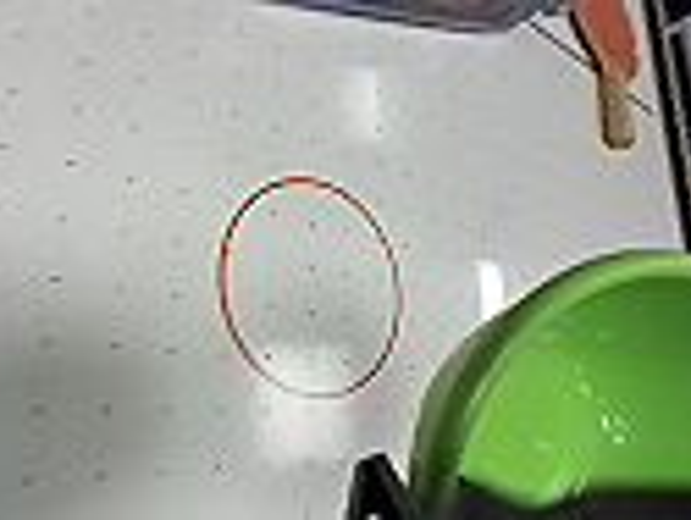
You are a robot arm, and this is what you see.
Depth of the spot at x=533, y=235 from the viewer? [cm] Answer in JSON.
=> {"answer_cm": 42.4}
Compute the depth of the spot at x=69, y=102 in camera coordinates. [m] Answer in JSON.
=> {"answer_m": 0.216}
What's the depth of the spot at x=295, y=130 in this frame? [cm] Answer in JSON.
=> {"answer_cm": 29.2}
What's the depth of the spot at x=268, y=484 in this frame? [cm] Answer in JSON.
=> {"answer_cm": 24.2}
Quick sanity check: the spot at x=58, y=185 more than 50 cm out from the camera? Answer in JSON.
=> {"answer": false}
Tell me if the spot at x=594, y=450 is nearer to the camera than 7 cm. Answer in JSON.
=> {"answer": false}
